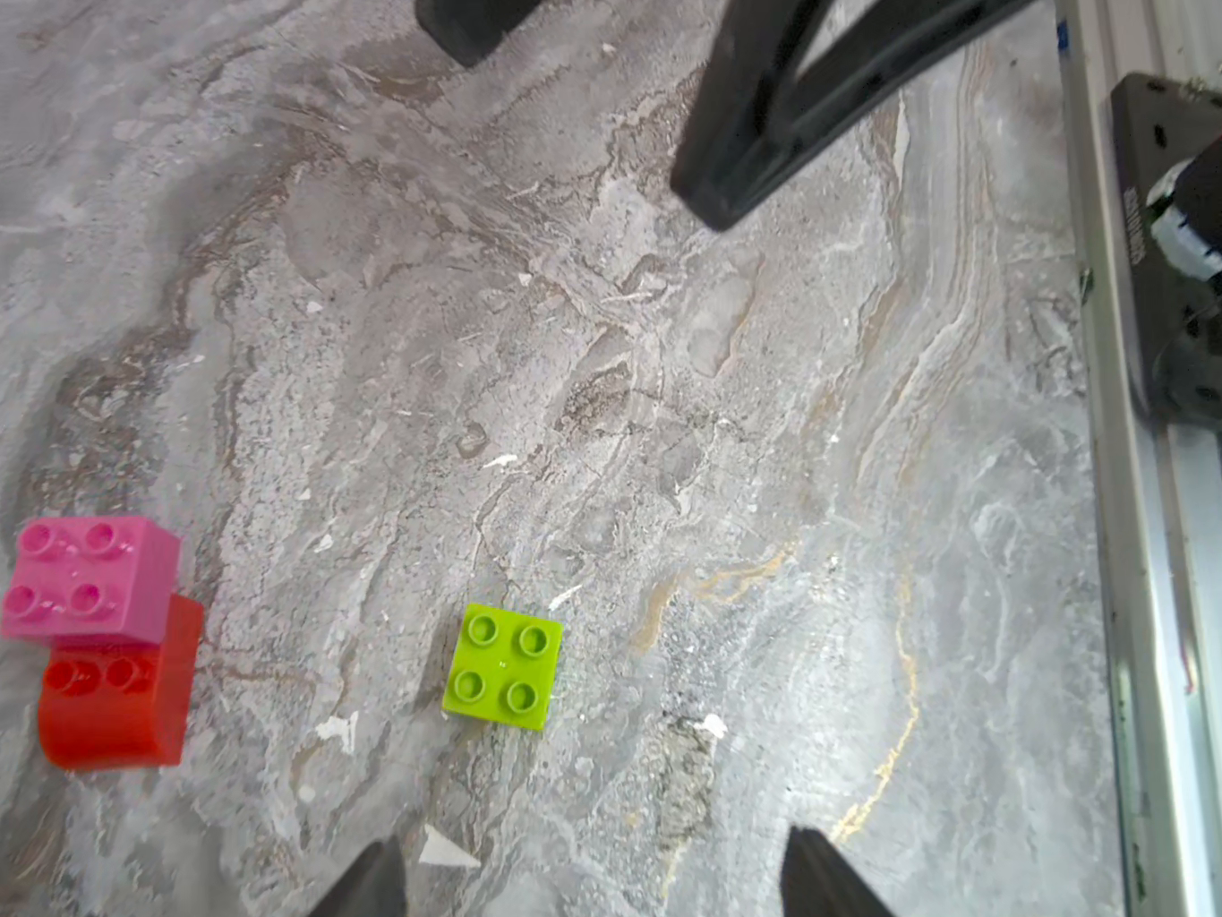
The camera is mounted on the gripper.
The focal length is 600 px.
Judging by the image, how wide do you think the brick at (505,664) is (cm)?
3.3 cm
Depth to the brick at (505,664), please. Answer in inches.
7.6 in
